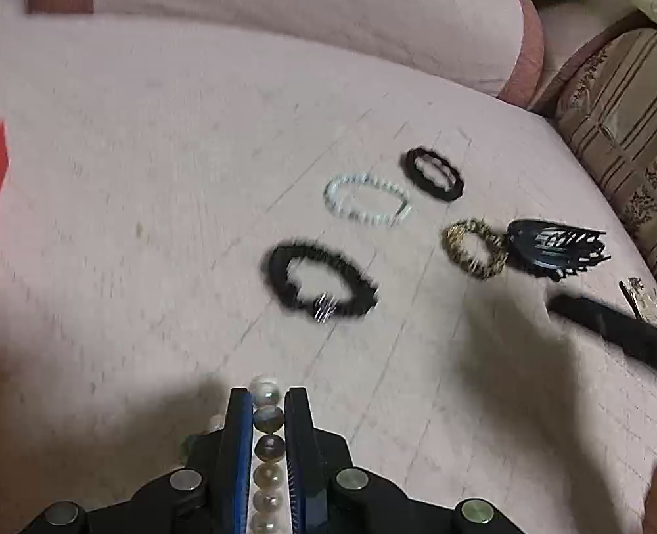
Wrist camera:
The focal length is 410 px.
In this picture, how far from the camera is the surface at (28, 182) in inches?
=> 7.1
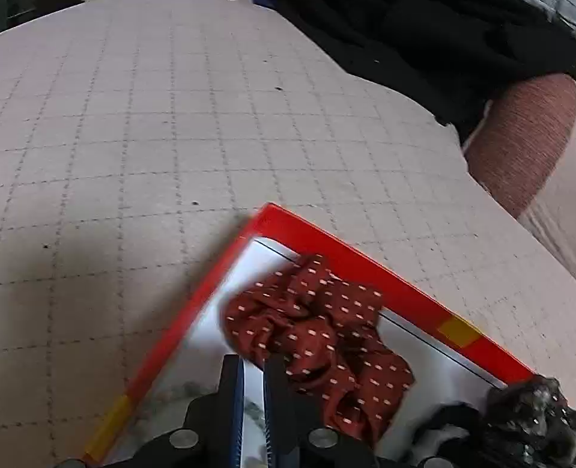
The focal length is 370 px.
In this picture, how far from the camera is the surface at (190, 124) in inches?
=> 10.5
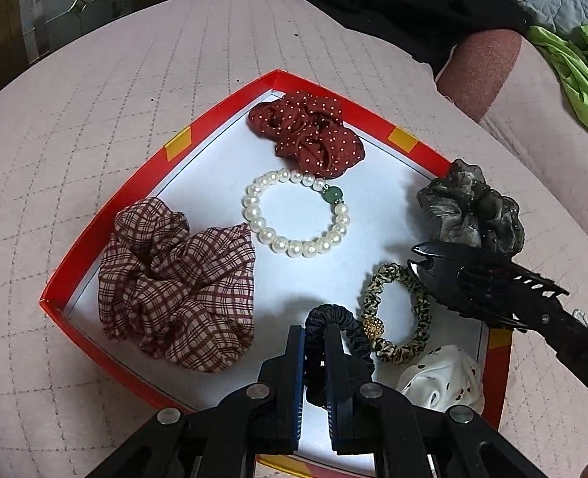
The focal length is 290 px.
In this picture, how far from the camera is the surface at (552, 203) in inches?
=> 14.6
